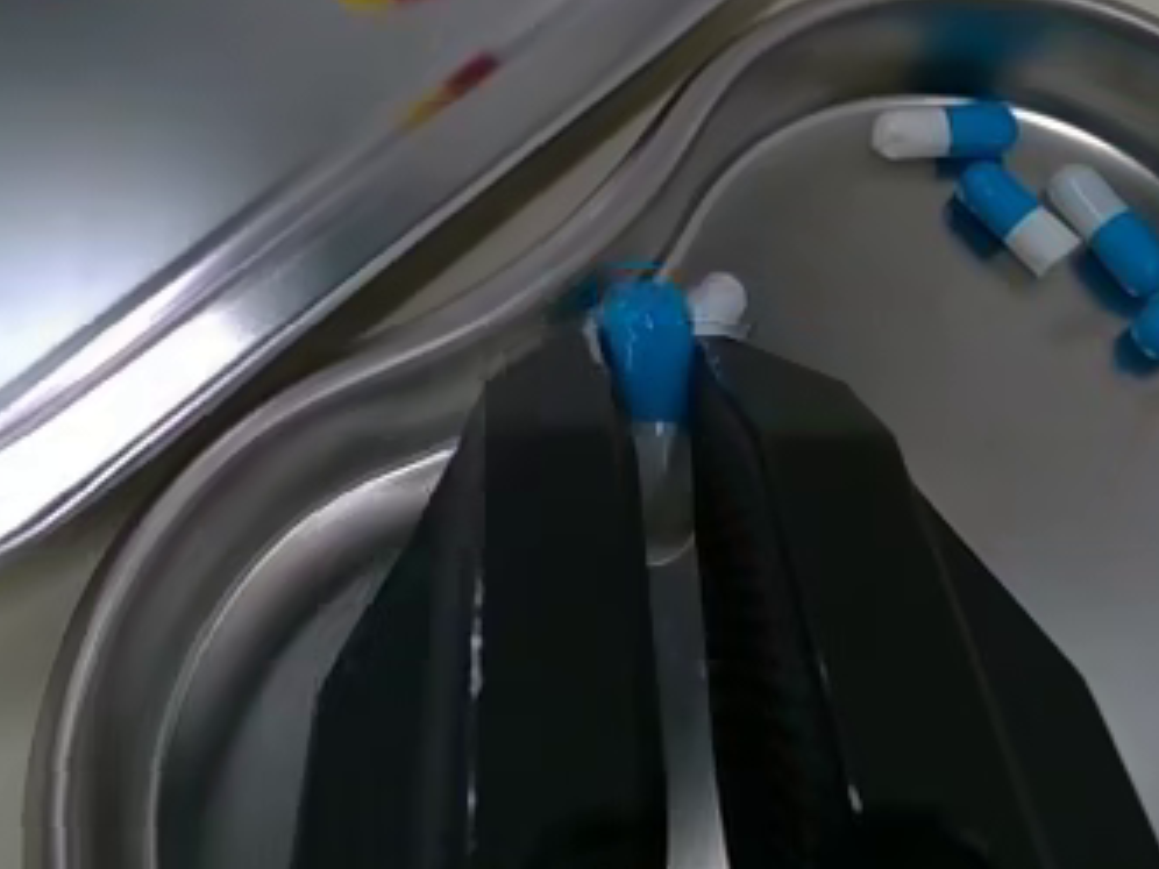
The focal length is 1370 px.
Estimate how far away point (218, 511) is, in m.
0.150
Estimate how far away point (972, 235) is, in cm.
19.0
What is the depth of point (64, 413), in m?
0.153
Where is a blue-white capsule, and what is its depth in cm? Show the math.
Pixel: (979, 127)
Edges: (874, 135), (1017, 127)
Span in pixels = √((1017 − 874)² + (135 − 127)²) = 143 px
Actual span ≈ 2.0 cm
Distance = focal length × actual span ÷ span in pixels = 1370 × 2.0 ÷ 143 = 19.2 cm
